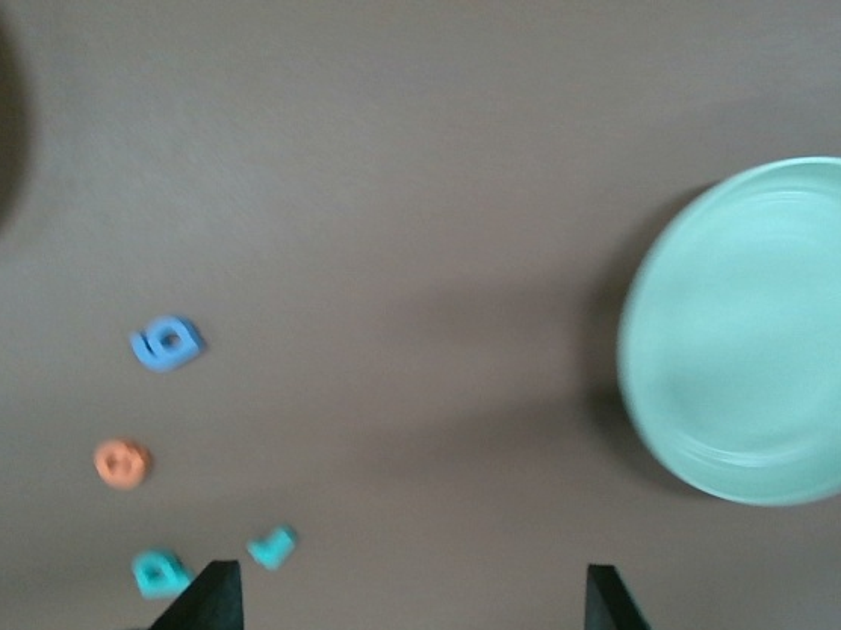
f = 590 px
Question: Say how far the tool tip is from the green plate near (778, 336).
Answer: 28.2 centimetres

